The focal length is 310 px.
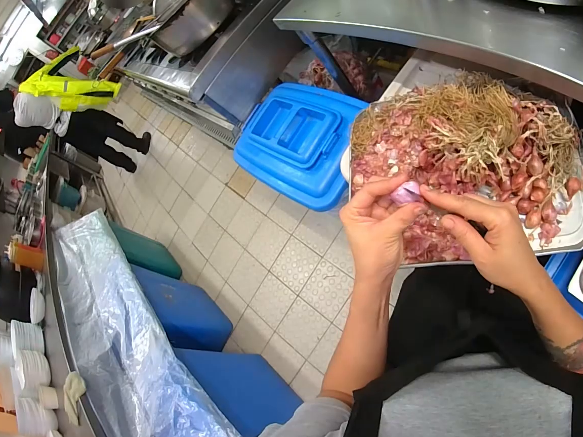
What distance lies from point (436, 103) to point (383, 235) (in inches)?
13.10

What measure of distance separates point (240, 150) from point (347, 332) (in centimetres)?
75.8

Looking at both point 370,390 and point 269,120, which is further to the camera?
point 269,120

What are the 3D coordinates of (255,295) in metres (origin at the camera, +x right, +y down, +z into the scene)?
(-0.184, 0.370, 1.491)

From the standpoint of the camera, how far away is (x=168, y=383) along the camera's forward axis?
80.7 cm

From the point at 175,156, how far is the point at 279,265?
1516mm

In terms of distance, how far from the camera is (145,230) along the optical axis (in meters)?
2.32

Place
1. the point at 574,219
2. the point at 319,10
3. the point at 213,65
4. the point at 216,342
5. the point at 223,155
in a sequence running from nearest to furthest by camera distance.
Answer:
the point at 574,219 → the point at 319,10 → the point at 213,65 → the point at 216,342 → the point at 223,155

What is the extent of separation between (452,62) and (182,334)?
137.2 cm

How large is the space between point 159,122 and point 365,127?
287.4cm

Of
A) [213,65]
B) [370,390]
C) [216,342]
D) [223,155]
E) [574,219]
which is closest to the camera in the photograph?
[370,390]

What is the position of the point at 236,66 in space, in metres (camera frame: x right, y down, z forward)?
(-0.200, -0.492, 0.929)

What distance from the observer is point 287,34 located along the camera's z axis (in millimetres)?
968

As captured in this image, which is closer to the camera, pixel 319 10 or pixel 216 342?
pixel 319 10

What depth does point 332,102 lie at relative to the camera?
820 millimetres

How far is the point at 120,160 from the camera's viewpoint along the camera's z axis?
9.765ft

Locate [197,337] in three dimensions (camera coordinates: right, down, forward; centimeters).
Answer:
(-45.1, 53.4, 131.9)

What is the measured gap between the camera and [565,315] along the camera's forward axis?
0.22 meters

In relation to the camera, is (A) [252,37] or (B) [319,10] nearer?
(B) [319,10]

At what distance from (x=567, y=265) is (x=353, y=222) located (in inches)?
18.71

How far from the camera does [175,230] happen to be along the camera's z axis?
6.795 ft

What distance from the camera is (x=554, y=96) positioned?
40.3 cm

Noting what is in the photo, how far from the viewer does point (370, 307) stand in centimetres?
33.9
